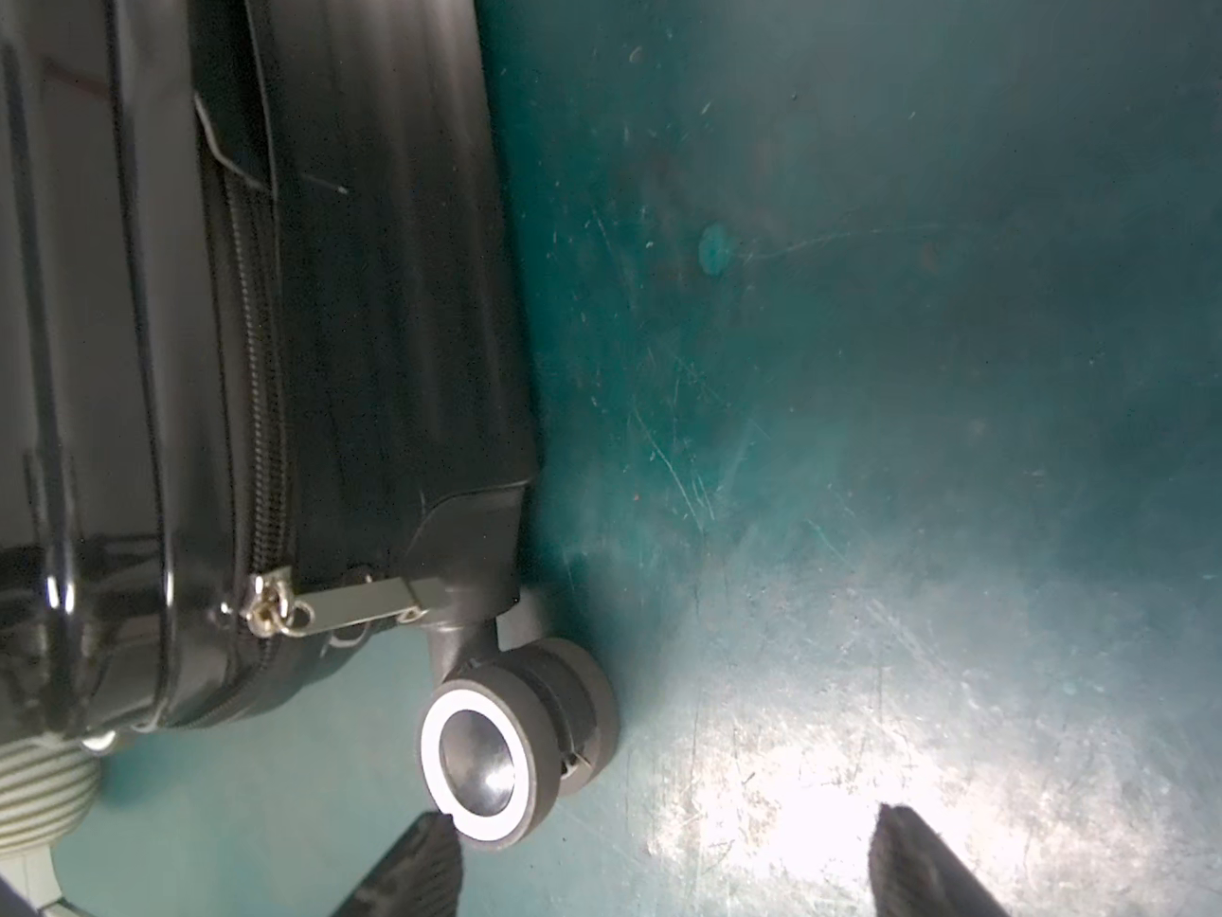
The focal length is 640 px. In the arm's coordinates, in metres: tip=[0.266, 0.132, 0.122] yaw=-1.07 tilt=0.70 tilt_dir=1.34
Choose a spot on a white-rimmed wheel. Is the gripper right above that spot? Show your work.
White-rimmed wheel: pixel (479, 759)
Where the gripper would land: (845, 669)
Offset right in the image ~ -0.108 m
Offset up in the image ~ -0.034 m
Image right, in the arm's axes = (cos(yaw), sin(yaw)) = (cos(-1.07), sin(-1.07)) = (0.480, -0.877)
Image up, in the arm's axes = (-sin(yaw), cos(yaw)) = (0.877, 0.480)
Move = offset right * image right + offset up * image up = -0.108 * (0.480, -0.877) + (-0.034) * (0.877, 0.480) = (-0.082, 0.078) m
Target = tip + move = (0.266, 0.132) + (-0.082, 0.078) = (0.184, 0.210) m
Length of the move = sqrt((-0.082)**2 + 0.078**2) = 0.113 m
Lined up (within 0.02 m)? 0.113 >= 0.02, so no
